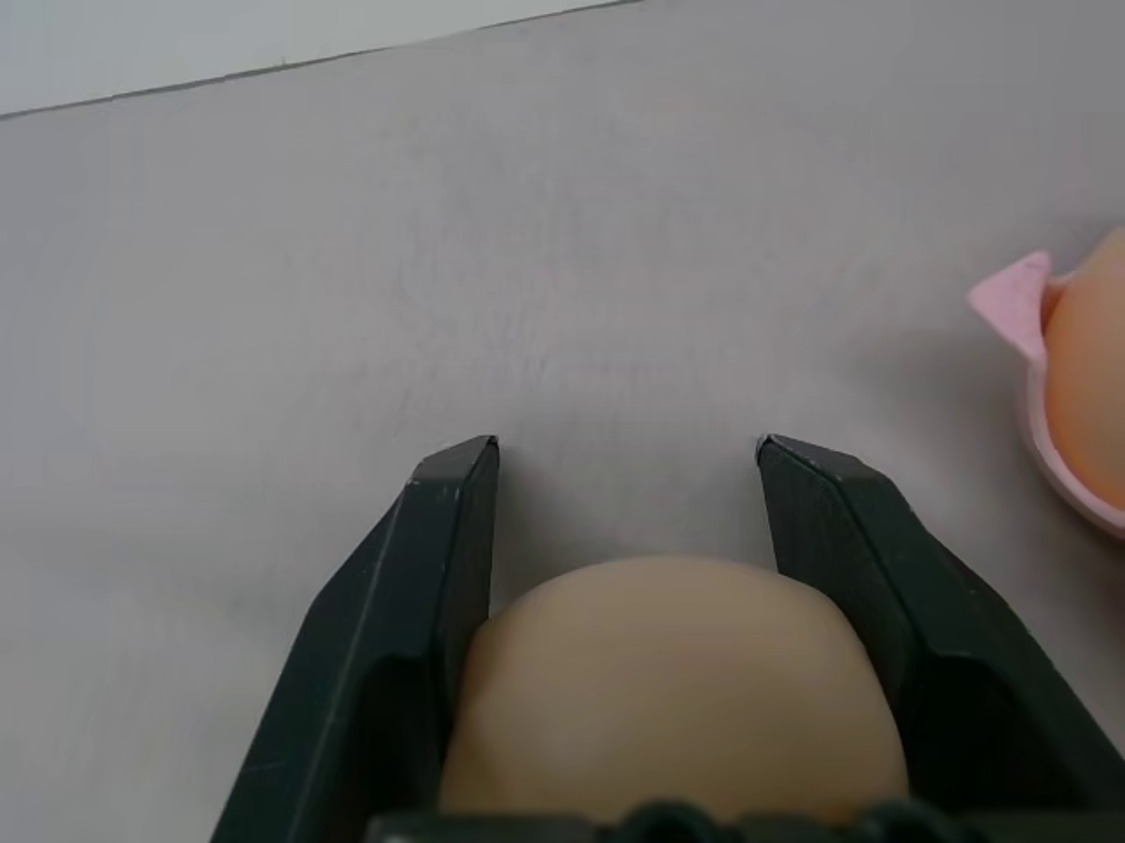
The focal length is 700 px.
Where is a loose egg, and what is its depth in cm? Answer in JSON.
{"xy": [667, 684], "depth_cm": 6.3}
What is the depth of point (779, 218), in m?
0.13
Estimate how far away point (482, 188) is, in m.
0.13
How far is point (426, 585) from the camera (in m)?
0.07
